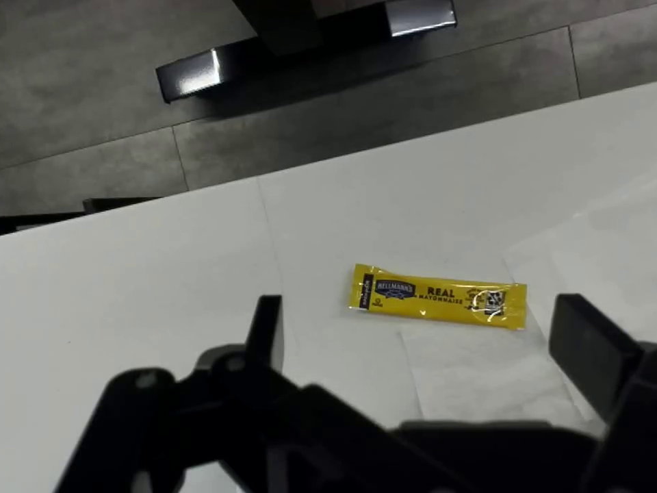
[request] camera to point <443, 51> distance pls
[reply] 95.5 cm
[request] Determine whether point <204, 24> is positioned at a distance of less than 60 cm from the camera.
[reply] no
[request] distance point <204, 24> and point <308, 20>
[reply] 31.6 cm
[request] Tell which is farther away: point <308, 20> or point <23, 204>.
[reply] point <23, 204>
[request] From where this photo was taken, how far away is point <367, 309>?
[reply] 31.7 cm
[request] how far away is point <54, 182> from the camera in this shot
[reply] 108.0 cm
